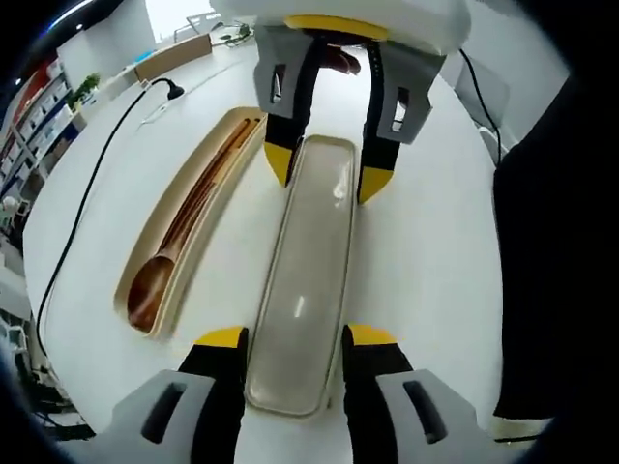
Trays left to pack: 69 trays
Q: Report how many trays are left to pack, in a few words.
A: 69 trays
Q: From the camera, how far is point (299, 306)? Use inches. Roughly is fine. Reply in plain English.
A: The camera is separated from point (299, 306) by 5 inches.
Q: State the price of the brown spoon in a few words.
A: Can't tell from the photo.
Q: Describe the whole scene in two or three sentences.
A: Grey and black gripper fingers with yellow tips surround a long, narrow, pale container on a white table. To its left, an open container of similar shape holds a brown spoon and other slim brown utensils. A black cable runs along the left side, with shelves and a green plant in the background.
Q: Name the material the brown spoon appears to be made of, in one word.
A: Wood
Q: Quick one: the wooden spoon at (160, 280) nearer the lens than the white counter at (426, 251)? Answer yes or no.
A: yes
